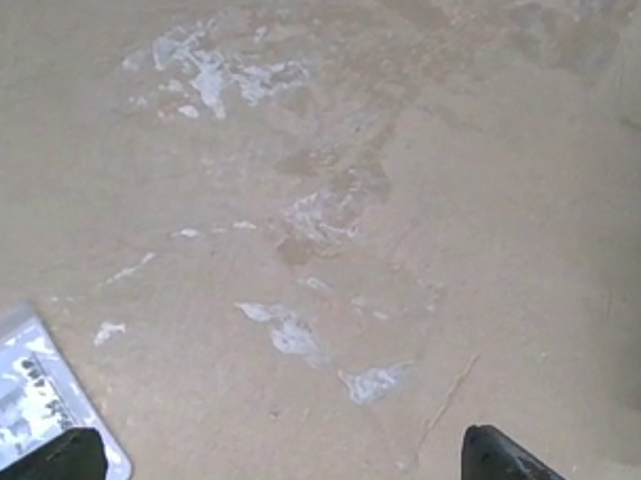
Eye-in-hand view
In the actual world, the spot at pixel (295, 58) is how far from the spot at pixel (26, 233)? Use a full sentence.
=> The distance separating the spot at pixel (295, 58) and the spot at pixel (26, 233) is roughly 5.3 inches.
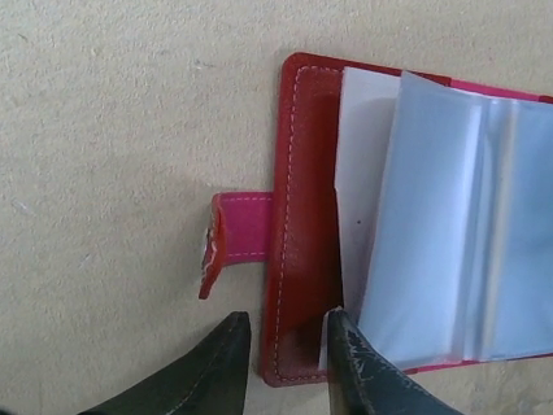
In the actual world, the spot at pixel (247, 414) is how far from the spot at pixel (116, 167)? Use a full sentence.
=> The distance separating the spot at pixel (247, 414) and the spot at pixel (116, 167) is roughly 3.5 inches.
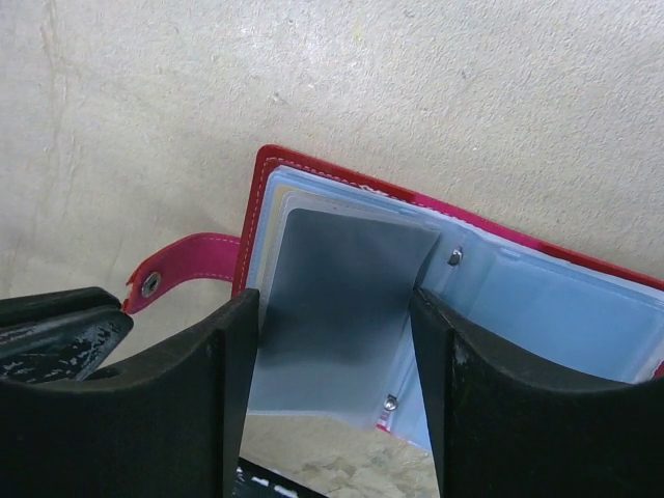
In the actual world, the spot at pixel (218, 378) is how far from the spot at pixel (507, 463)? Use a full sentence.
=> The distance separating the spot at pixel (218, 378) and the spot at pixel (507, 463) is roughly 2.5 inches.
